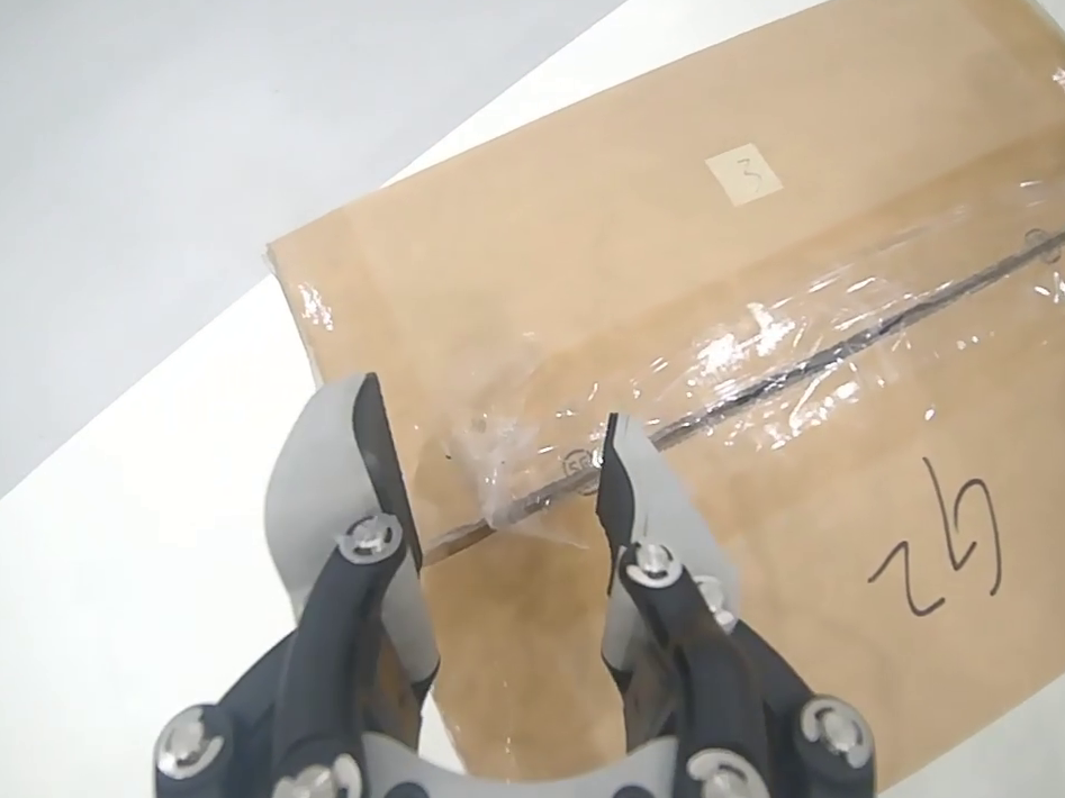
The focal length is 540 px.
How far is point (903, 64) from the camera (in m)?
0.185
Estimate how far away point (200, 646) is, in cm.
31.3
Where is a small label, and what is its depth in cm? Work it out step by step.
Position in the image: (747, 175)
Edges: (727, 150), (760, 198)
Size in the image = √((760 - 727)² + (198 - 150)²) = 58 px
Physical size ≈ 2.0 cm
Distance = focal length · physical size / size in the image = 540 · 2.0 / 58 = 18.6 cm
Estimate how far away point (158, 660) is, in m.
0.312
